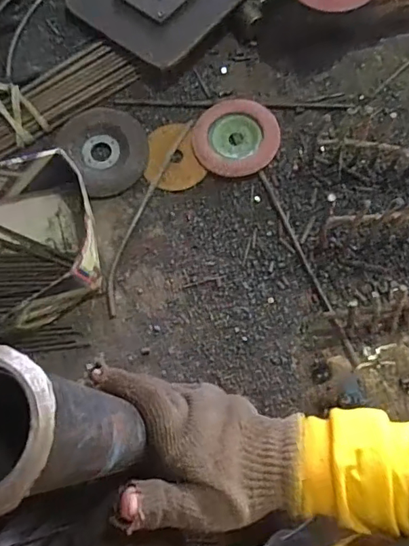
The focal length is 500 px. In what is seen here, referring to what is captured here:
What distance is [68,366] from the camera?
0.464 meters

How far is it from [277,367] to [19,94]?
38.7 centimetres

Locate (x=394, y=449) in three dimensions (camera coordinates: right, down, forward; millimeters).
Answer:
(126, 116, 328)

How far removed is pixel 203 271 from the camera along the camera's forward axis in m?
0.489

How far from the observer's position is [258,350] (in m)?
0.463

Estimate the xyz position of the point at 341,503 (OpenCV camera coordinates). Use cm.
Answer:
(8.9, 15.0, 32.4)

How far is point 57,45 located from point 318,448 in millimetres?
498

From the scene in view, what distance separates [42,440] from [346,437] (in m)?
0.238

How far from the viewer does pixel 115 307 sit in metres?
0.484

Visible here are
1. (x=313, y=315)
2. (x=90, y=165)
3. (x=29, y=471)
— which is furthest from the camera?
(x=90, y=165)

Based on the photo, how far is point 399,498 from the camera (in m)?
0.315

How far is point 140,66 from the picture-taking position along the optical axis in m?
0.541

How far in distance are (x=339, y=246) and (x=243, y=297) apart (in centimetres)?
10.6

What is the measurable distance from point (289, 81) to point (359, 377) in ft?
1.069

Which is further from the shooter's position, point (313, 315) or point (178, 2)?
point (178, 2)

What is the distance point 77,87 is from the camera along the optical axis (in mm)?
535

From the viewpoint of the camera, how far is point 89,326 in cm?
48.0

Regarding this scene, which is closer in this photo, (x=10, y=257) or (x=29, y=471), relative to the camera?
(x=29, y=471)

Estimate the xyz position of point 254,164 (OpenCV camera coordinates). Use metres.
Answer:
(0.051, -0.112, 0.508)

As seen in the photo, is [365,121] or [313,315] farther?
[365,121]

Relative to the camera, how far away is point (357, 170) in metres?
0.503

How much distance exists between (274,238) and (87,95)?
0.838ft

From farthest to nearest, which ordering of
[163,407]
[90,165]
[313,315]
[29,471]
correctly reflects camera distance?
[90,165] > [313,315] > [163,407] > [29,471]
